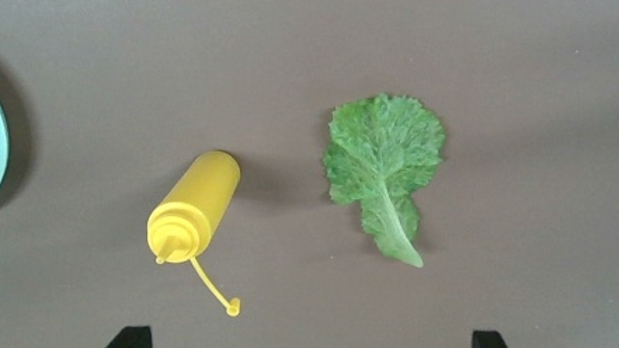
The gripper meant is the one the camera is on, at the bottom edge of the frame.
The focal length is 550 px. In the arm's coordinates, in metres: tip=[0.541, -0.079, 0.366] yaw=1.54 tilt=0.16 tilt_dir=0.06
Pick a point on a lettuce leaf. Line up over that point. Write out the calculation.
Lettuce leaf: pixel (385, 166)
Going straight down, the gripper lands at: (331, 104)
Error right in the picture ~ 0.049 m
Error up in the picture ~ -0.057 m
Picture right, in the arm's axes = (cos(yaw), sin(yaw)) = (cos(1.54), sin(1.54)) = (0.031, 1.000)
Picture up, in the arm's axes = (-sin(yaw), cos(yaw)) = (-1.000, 0.031)
Move = error right * picture right + error up * picture up = 0.049 * (0.031, 1.000) + (-0.057) * (-1.000, 0.031) = (0.059, 0.047) m
Target = tip + move = (0.541, -0.079) + (0.059, 0.047) = (0.600, -0.032) m
Length of the move = sqrt(0.059**2 + 0.047**2) = 0.075 m
Lined up before the move (within 0.02 m)? 0.075 >= 0.02, so no
